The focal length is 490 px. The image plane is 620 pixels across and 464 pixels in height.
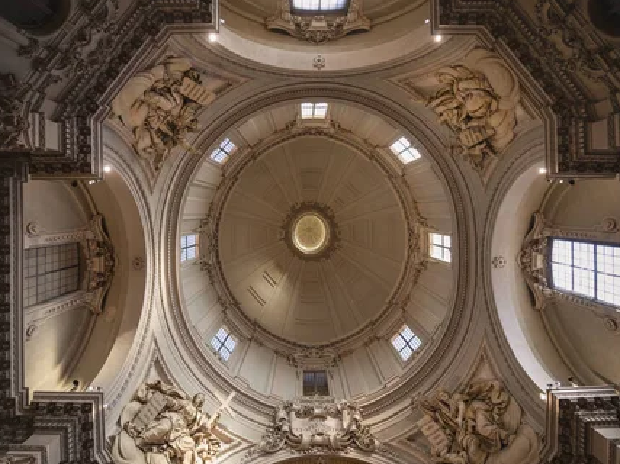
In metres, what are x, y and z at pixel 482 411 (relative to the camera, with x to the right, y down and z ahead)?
(6.38, 6.64, 17.85)

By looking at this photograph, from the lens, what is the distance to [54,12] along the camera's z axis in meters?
12.2

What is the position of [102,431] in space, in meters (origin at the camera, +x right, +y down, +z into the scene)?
(-6.58, 6.33, 15.19)

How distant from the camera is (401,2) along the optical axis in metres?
18.3

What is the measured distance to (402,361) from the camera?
2345cm

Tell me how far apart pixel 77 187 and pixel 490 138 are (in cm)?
1520

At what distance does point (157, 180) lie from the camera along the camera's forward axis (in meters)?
18.7

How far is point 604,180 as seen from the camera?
1644cm

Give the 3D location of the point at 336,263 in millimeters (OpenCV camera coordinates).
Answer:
(1646, 1992, 30761)

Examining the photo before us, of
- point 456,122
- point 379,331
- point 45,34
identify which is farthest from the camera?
point 379,331

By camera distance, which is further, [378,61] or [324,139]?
[324,139]

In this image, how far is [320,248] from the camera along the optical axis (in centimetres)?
3092

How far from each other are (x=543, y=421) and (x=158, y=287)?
14904 mm

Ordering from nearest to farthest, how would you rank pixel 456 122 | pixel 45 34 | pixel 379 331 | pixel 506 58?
pixel 45 34 → pixel 506 58 → pixel 456 122 → pixel 379 331

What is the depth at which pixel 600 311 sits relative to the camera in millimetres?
16370

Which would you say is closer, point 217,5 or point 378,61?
point 217,5

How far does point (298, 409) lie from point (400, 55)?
48.0 ft

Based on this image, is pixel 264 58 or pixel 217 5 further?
pixel 264 58

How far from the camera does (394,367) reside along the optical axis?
76.9 ft

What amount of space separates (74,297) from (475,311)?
1563 cm

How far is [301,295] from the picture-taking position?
30.1 meters

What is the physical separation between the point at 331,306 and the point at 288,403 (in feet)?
30.2

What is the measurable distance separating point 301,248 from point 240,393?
1183cm
